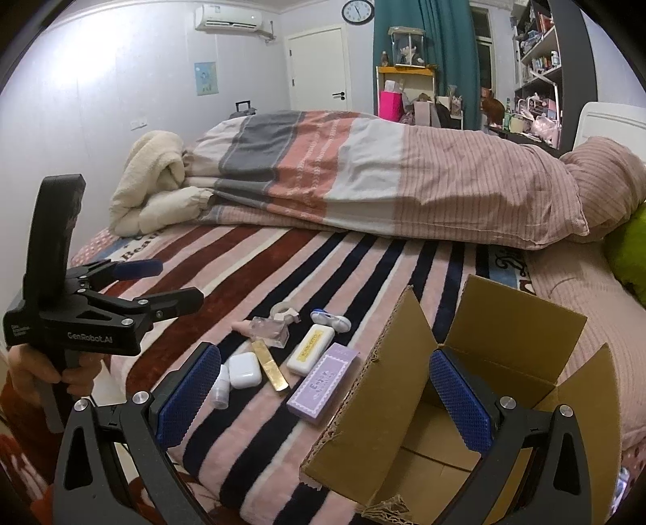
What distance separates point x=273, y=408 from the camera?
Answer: Approximately 0.267 m
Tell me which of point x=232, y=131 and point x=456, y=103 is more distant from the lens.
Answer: Point x=456, y=103
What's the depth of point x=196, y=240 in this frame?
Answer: Approximately 0.610 m
